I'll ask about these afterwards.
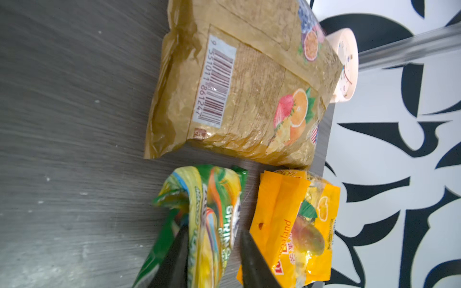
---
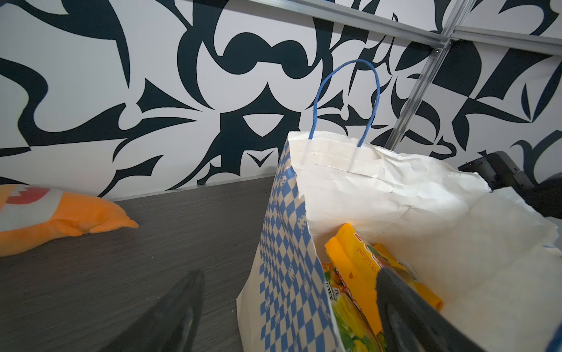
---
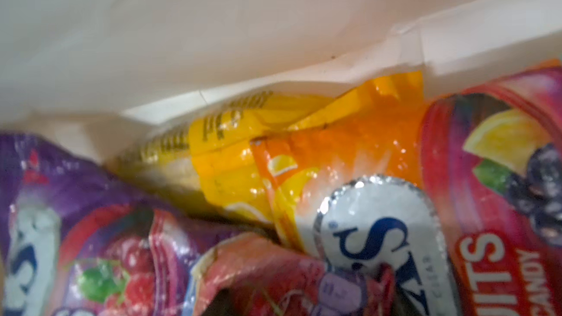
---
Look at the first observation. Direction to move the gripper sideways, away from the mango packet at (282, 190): left.
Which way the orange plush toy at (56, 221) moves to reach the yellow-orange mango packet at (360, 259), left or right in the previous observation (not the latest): right.
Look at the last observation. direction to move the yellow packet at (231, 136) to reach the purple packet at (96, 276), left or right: left
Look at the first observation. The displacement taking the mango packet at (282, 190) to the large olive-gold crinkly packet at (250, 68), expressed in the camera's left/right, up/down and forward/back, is 4.7 centimeters to the left, 10.9 centimeters up and 5.4 centimeters back.
